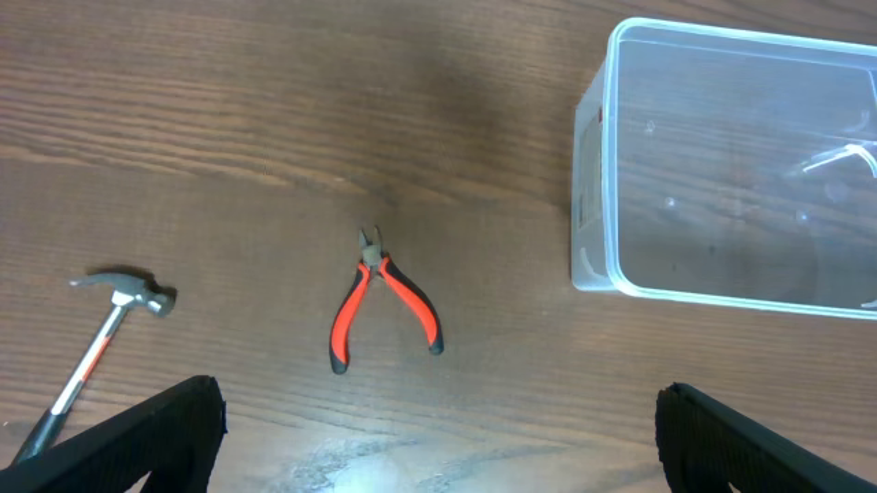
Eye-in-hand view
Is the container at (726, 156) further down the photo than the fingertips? No.
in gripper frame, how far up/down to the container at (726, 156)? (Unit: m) Move 0.028 m down.
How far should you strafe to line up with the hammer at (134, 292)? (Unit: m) It's 0.219 m left.
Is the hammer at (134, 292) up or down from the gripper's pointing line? It's down.
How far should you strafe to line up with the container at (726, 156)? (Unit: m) It's 0.251 m right.
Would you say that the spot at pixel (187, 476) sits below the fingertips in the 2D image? Yes.
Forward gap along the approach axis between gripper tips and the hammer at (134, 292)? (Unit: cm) About 19.8 cm, forward only.
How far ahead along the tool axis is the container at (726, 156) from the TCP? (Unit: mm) 314 mm forward.
